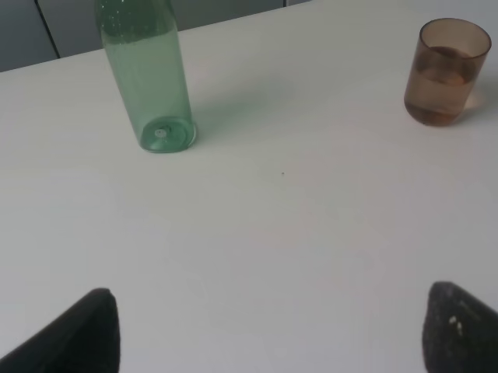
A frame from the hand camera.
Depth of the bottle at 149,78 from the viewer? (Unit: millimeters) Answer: 439
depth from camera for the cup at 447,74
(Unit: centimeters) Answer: 46.8
